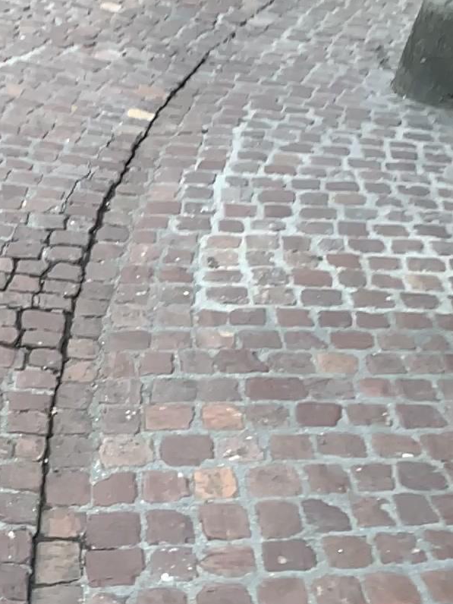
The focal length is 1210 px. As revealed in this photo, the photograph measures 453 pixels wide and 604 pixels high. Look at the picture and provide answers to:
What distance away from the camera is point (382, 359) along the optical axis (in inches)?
110

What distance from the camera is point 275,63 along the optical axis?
4842 mm

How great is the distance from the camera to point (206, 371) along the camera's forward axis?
2.74m

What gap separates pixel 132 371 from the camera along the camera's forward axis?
2.73m

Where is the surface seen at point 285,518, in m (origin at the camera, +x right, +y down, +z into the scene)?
(0.11, 0.41, 2.29)

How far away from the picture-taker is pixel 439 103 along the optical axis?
4.44 m

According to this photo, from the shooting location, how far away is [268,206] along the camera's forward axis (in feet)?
11.7

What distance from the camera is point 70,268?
124 inches

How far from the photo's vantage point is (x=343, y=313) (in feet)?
9.82

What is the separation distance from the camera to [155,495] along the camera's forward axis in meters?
2.34

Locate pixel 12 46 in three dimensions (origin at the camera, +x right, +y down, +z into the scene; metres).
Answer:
(-0.84, -1.01, 4.69)
